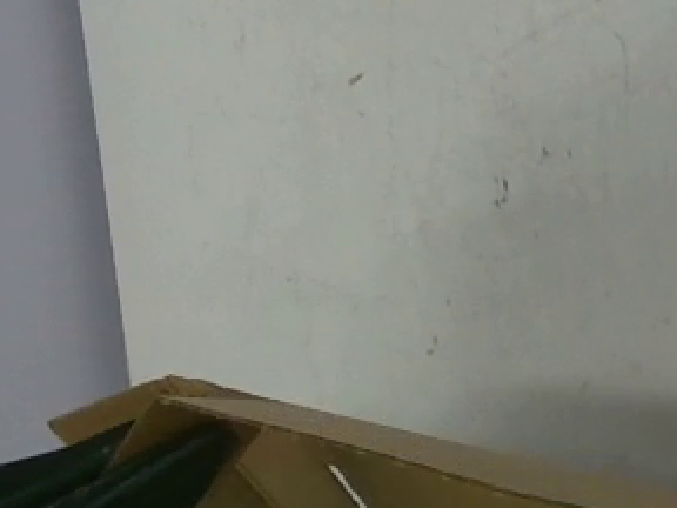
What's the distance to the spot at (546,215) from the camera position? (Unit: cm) 34.3 centimeters.
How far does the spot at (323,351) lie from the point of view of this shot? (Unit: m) 0.488 meters.
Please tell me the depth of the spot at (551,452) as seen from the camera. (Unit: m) 0.354 meters.
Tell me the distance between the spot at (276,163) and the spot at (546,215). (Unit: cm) 20.5 centimeters.
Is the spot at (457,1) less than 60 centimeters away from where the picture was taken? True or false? True.
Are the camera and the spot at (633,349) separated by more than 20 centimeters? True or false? True.
